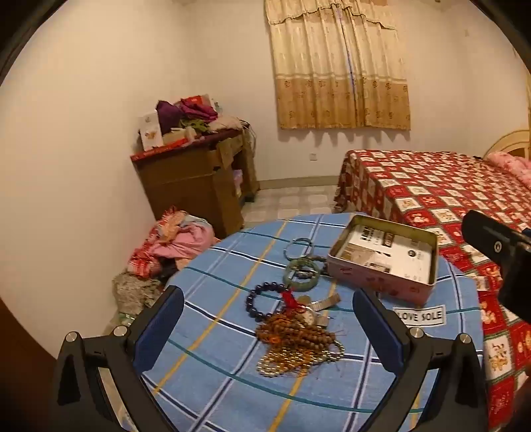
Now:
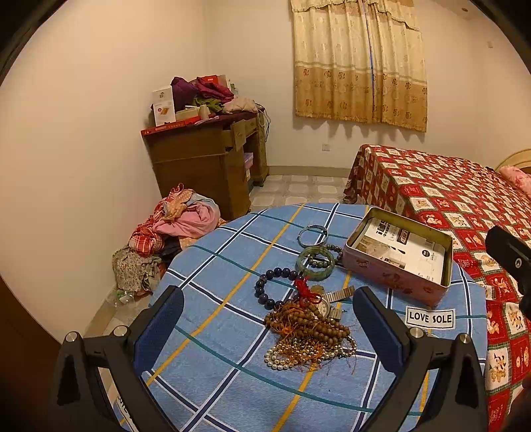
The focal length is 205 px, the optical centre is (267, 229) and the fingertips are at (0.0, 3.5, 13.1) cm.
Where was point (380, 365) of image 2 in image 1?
[370, 367]
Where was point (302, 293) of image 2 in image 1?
[288, 304]
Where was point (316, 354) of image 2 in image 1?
[305, 360]
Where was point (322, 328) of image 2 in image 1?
[308, 335]
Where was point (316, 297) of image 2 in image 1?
[302, 307]
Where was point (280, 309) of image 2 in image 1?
[269, 321]
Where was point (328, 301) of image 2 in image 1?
[314, 310]
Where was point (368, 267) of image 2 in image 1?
[352, 273]
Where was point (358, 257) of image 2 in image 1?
[342, 265]
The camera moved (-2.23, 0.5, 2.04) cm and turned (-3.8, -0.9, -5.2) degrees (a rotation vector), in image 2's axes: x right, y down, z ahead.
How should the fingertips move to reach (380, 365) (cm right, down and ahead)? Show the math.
In image 1: (370, 367)
Lens distortion: too large to triangulate
Depth ≈ 18.3 cm
Right of the camera ≈ 14.0 cm
Down from the camera ≈ 16.9 cm
Offset = (right, down, depth) − fingertips = (14.0, 16.9, 18.3) − (0.0, 3.5, 13.1) = (14.0, 13.4, 5.2) cm
Is that point where the fingertips would close? no
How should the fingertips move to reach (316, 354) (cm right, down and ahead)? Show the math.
In image 1: (305, 360)
Lens distortion: too large to triangulate
Depth ≈ 20.6 cm
Right of the camera ≈ 5.9 cm
Down from the camera ≈ 14.9 cm
Offset = (right, down, depth) − fingertips = (5.9, 14.9, 20.6) − (0.0, 3.5, 13.1) = (5.9, 11.4, 7.5) cm
Is that point where the fingertips would close? no
